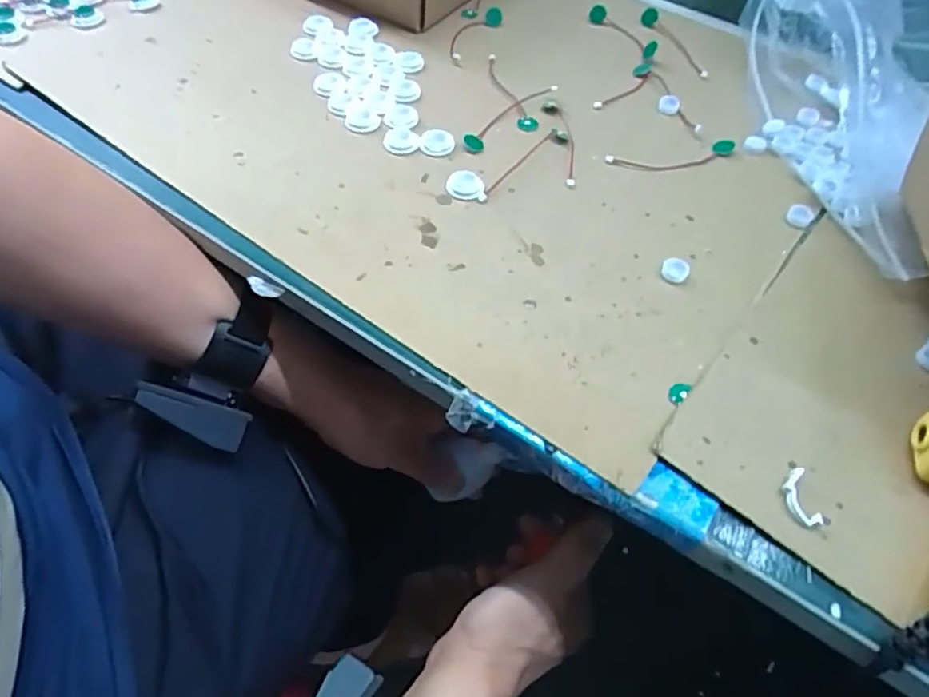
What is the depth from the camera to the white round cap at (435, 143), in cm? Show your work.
Edge pixels: (419, 143), (455, 143)
Actual size across the line of sight ≈ 2.4 cm
Apparent size = 455 - 419 = 36 px
Focal length ≈ 620 px
Depth = focal length * actual size / apparent size = 620 * 2.4 / 36 = 41.3 cm
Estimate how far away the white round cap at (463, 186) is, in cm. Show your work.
Edge pixels: (445, 186), (485, 186)
Actual size across the line of sight ≈ 2.5 cm
Apparent size = 485 - 445 = 40 px
Depth = focal length * actual size / apparent size = 620 * 2.5 / 40 = 38.8 cm
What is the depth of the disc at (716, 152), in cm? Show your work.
Edge pixels: (606, 163), (736, 145)
Actual size across the line of sight ≈ 8.7 cm
Apparent size = sqrt((736 - 606)^2 + (163 - 145)^2) = 131 px
Depth = focal length * actual size / apparent size = 620 * 8.7 / 131 = 41.2 cm
